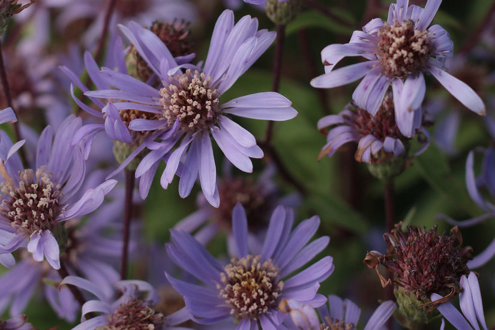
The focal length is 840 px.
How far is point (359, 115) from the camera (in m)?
0.152
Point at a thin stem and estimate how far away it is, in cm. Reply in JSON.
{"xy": [276, 72], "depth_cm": 16.2}
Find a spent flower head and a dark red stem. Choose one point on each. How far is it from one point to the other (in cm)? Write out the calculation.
Spent flower head: at (422, 268), depth ≈ 13.9 cm
Dark red stem: at (126, 220), depth ≈ 15.7 cm
Gap in the image plane ≈ 5.2 cm
Depth gap = 15.7 - 13.9 = 1.8 cm
Straight-line distance = √(gap in the image plane² + depth gap²) = √(5.2² + 1.8²) = 5.5 cm
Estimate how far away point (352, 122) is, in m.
0.154
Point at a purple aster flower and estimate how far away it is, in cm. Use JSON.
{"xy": [198, 105], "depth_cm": 15.0}
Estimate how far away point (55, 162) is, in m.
0.150
